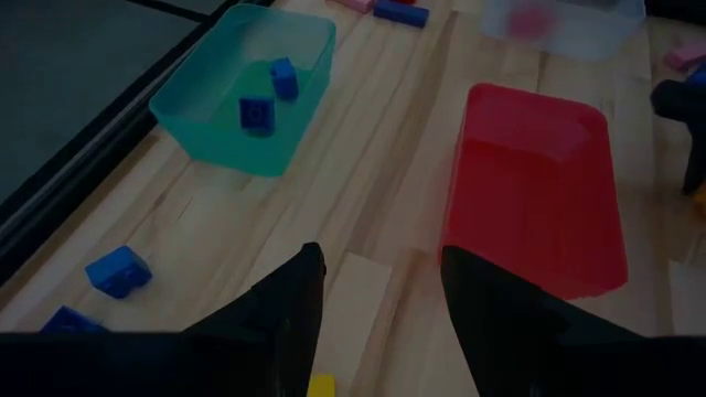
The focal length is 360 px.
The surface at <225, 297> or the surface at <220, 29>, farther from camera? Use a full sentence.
Between the surface at <225, 297> and the surface at <220, 29>, the more distant from the lens is the surface at <220, 29>.
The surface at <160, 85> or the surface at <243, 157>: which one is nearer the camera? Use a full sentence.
Comparing the surface at <160, 85> with the surface at <243, 157>, the nearer to the camera is the surface at <243, 157>.
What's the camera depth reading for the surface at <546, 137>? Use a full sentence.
The range from the camera to the surface at <546, 137> is 364 millimetres.
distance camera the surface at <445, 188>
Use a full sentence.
The distance from the camera to the surface at <445, 188> is 358 millimetres.
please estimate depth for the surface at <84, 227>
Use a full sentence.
From the viewpoint of this photo, the surface at <84, 227> is 322 millimetres away.
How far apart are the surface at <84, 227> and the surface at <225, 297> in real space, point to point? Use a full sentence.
The distance of the surface at <84, 227> from the surface at <225, 297> is about 153 millimetres.
